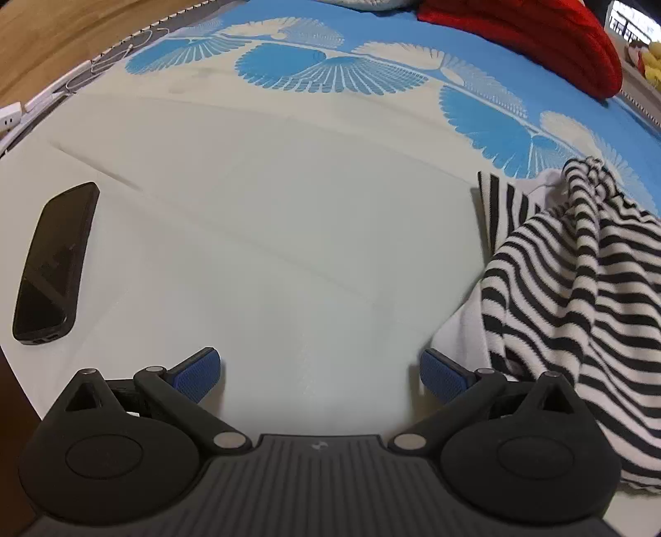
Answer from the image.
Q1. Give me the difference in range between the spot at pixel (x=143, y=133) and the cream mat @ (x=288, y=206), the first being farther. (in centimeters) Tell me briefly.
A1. by 5.8 centimeters

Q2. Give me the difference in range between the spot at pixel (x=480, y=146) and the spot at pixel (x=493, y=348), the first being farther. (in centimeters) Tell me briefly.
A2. by 13.1 centimeters

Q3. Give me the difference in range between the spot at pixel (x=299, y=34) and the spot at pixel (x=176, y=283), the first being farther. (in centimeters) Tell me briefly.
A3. by 23.9 centimeters

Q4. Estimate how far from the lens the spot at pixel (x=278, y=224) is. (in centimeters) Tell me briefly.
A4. Its depth is about 22.7 centimeters.

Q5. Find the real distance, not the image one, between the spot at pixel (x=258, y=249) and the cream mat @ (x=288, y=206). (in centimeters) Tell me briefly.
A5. Roughly 4.4 centimeters in a straight line.

